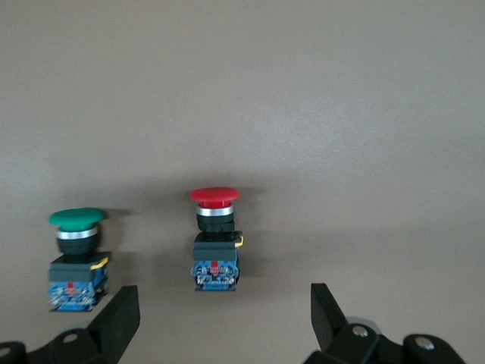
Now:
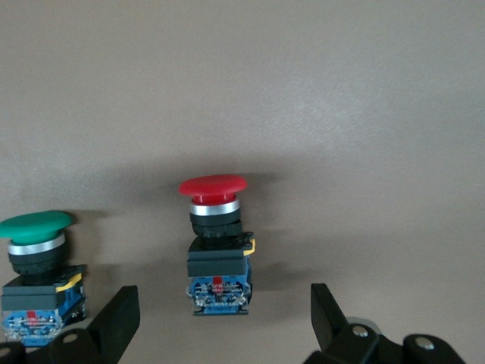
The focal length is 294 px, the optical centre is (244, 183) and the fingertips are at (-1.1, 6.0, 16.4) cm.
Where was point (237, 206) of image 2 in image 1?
[232, 210]
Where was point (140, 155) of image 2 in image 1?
[158, 169]
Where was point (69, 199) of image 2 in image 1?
[101, 199]
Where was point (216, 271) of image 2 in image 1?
[214, 257]
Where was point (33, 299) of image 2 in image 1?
[73, 273]
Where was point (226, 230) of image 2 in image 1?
[223, 227]
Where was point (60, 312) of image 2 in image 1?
[92, 284]
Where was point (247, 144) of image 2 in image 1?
[242, 165]
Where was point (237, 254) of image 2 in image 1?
[230, 245]
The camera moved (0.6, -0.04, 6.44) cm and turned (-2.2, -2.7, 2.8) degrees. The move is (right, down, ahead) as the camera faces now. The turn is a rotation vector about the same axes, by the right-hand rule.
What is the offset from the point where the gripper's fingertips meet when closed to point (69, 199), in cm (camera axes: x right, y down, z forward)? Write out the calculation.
Same point in image 1: (101, 199)
Lens distortion: small
With the camera's turn undone = (101, 199) rotated by (2.2, 2.7, -2.8) degrees = (119, 194)
Parallax in x = 119 − 69 = 50 px
Pixels from centre = 119 − 244 = -125 px
Depth = (focal length × move right − pixels from centre × move ahead) / parallax = (294 × 0.6 − (-125) × 6.44) / 50 = (176.4 − (-805)) / 50 = 981.4 / 50 = 19.6 cm
Right of the camera = (x − centre x) × depth / focal length = (69 − 244) × 19.6 / 294 = -11.7 cm
Down from the camera = (y − centre y) × depth / focal length = (199 − 183) × 19.6 / 294 = 1.1 cm
Offset = (right, down, depth) − fingertips = (-11.7, 1.1, 19.6) − (-1.1, 6.0, 16.4) = (-10.6, -4.9, 3.2) cm
Is that point where the fingertips would close? no
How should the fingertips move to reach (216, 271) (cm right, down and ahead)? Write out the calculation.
Same point in image 1: (214, 257)
Lens distortion: small
With the camera's turn undone = (214, 257) rotated by (2.2, 2.7, -2.8) degrees = (231, 246)
Parallax in y = 246 − 271 = -25 px
Pixels from centre = 246 − 183 = 63 px
Depth = (focal length × move down − pixels from centre × move ahead) / parallax = (294 × (-0.04) − 63 × 6.44) / (-25) = (-11.76 − 405.72) / (-25) = -417.48 / (-25) = 16.7 cm
Right of the camera = (x − centre x) × depth / focal length = (216 − 244) × 16.7 / 294 = -1.6 cm
Down from the camera = (y − centre y) × depth / focal length = (271 − 183) × 16.7 / 294 = 5.0 cm
Offset = (right, down, depth) − fingertips = (-1.6, 5.0, 16.7) − (-1.1, 6.0, 16.4) = (-0.5, -1.0, 0.3) cm
Is that point where the fingertips would close? yes
